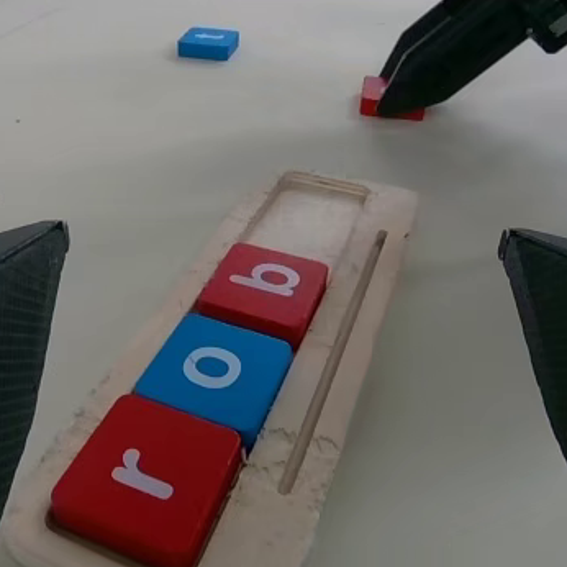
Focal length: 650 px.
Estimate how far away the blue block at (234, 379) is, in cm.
15.9
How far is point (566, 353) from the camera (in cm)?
8.4
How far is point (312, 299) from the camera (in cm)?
17.2
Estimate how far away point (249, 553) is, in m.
0.12
